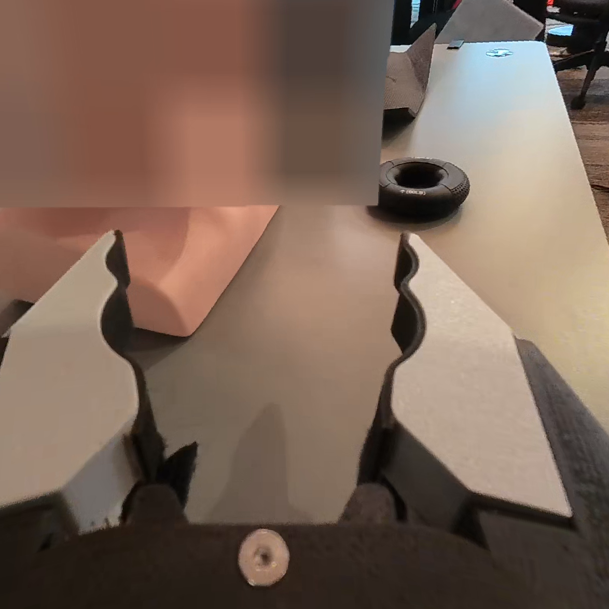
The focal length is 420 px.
Query: Which is the closer of the two, the surface at (353, 478) or the grey table at (498, 261)?
Result: The surface at (353, 478), it seems.
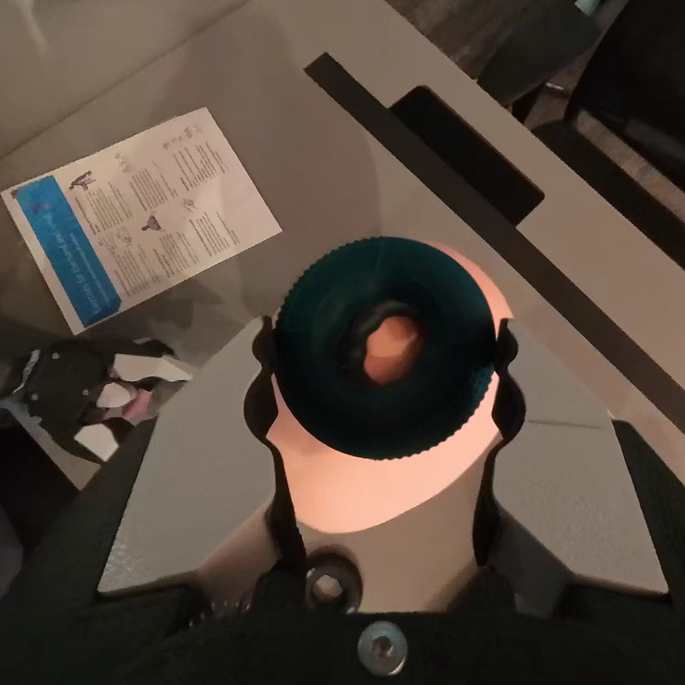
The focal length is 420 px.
Query: Which is the closer of the two, the printed sheet at (141, 219) or the pink rounded form at (374, 491)?
Result: The pink rounded form, it seems.
